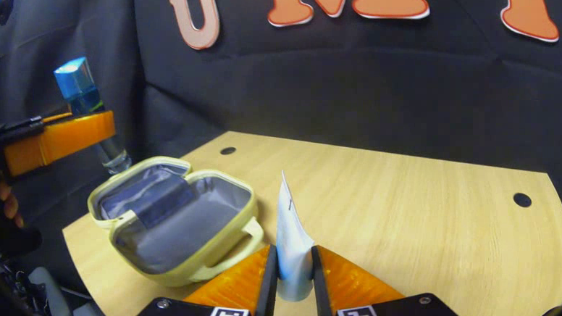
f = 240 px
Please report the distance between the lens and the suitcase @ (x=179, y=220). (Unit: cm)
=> 44.8
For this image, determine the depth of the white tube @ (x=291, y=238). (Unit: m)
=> 0.133
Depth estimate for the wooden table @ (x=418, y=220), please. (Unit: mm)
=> 363
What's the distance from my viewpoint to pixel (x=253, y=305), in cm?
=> 8.3
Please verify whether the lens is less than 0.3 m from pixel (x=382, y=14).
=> nope
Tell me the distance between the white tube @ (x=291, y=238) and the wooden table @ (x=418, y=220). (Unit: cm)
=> 33.9
